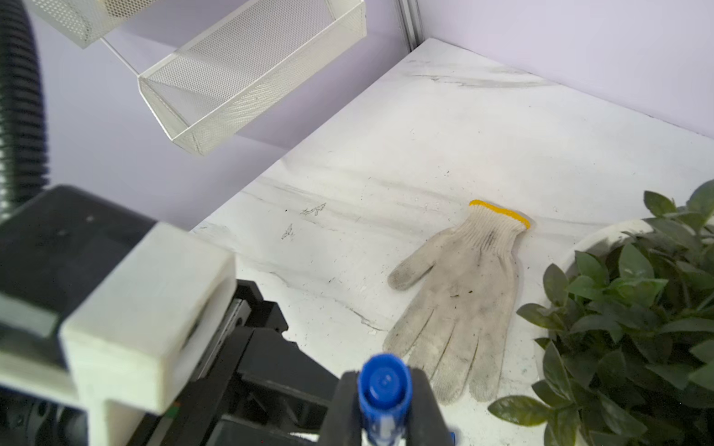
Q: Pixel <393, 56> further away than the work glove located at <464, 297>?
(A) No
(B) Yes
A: (B)
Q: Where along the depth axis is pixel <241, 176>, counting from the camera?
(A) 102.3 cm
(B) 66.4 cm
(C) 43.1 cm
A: (B)
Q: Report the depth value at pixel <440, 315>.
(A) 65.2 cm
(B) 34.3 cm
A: (B)
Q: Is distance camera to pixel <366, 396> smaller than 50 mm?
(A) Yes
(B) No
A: (B)
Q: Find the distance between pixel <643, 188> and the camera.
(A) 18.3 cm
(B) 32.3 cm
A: (B)
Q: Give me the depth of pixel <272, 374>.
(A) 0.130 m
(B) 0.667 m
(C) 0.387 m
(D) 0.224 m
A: (A)
